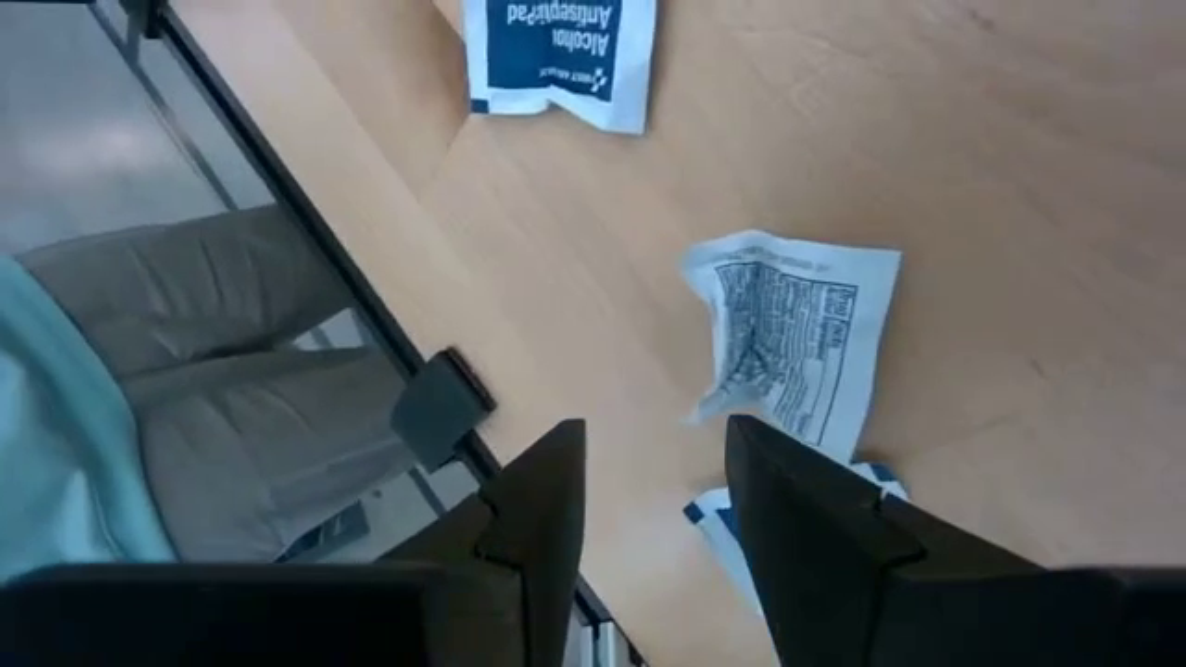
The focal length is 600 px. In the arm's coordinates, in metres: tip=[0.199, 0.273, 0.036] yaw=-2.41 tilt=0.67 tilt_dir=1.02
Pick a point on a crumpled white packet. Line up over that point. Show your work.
Crumpled white packet: pixel (797, 352)
Going straight down, the gripper lands at: (715, 377)
Gap right in the picture ≈ 0.015 m
Gap up in the picture ≈ 0.011 m
Picture right, in the arm's axes = (cos(yaw), sin(yaw)) = (cos(-2.41), sin(-2.41)) = (-0.744, -0.668)
Picture up, in the arm's axes = (-sin(yaw), cos(yaw)) = (0.668, -0.744)
Move = gap right × picture right + gap up × picture up = 0.015 × (-0.744, -0.668) + 0.011 × (0.668, -0.744) = (-0.004, -0.018) m
New position = tip + move = (0.199, 0.273) + (-0.004, -0.018) = (0.195, 0.255) m
Distance to move = √((-0.004)² + (-0.018)²) = 0.018 m
Lined up before the move (within 0.02 m)? 0.018 < 0.02, so yes
